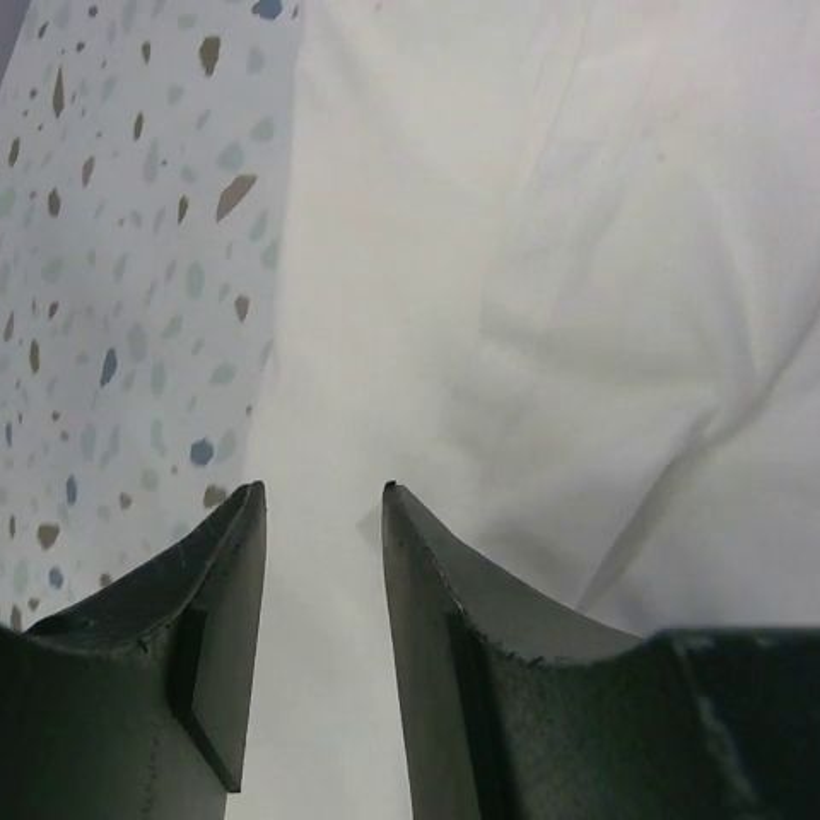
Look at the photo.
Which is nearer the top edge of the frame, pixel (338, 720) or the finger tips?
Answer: the finger tips
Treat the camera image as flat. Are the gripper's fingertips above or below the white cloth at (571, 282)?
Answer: below
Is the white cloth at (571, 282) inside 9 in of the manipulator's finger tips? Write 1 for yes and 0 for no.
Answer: 1
